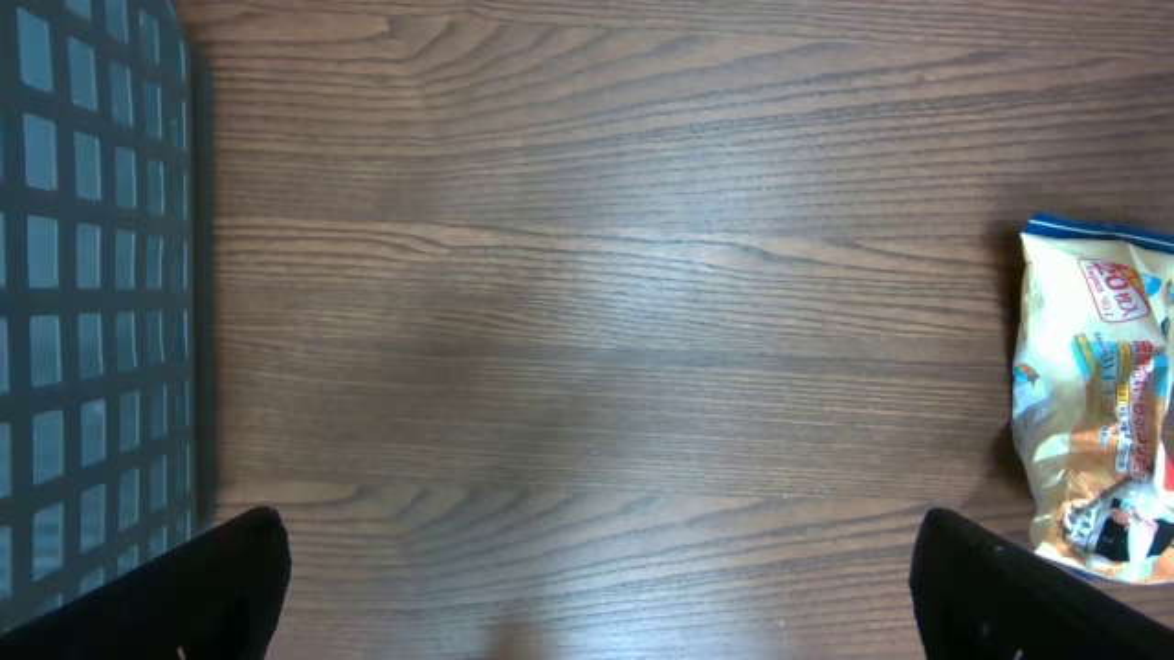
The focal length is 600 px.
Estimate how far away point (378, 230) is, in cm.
35.8
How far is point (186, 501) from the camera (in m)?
0.316
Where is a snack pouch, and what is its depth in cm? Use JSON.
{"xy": [1090, 369], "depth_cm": 34.8}
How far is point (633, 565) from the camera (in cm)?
37.3
